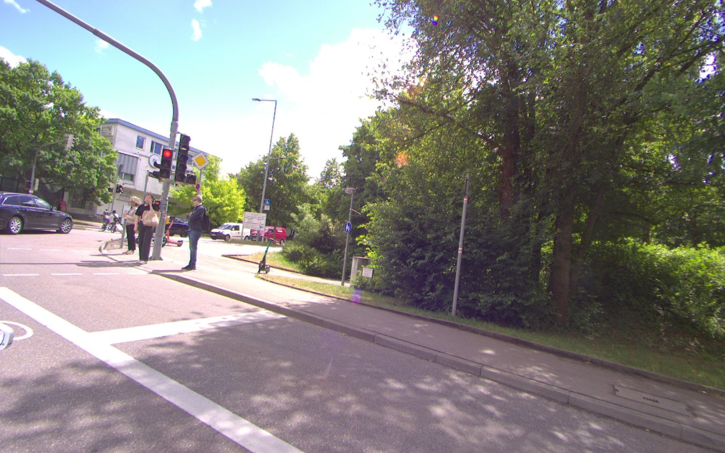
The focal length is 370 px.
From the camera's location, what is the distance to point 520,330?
8.18 m

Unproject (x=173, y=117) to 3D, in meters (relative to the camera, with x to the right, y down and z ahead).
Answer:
(-5.58, -3.35, 10.88)

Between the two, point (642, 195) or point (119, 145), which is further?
point (119, 145)

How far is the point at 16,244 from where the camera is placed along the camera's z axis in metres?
11.0

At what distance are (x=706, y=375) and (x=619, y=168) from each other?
15.2ft

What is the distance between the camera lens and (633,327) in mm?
9550

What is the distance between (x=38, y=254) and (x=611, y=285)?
15.8 metres

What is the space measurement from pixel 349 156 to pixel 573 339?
2173cm

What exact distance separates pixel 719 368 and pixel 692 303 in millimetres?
3500

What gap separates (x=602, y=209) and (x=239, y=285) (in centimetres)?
953

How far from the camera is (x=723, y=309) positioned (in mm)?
9610

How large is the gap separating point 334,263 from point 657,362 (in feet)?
53.3

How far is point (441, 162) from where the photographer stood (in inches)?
524

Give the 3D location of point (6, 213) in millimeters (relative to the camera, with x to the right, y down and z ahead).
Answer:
(-12219, -774, 12715)

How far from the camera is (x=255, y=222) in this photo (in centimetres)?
2608

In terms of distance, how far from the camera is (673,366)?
21.0ft

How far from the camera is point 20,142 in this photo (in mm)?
31952

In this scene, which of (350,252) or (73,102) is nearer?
(350,252)

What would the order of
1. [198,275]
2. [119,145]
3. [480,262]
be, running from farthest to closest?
[119,145] > [198,275] > [480,262]

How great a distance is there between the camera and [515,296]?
26.0ft

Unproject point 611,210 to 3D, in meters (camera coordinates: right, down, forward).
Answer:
(6.24, -0.63, 9.39)

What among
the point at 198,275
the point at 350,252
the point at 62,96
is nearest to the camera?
the point at 198,275

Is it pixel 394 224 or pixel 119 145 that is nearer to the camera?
pixel 394 224
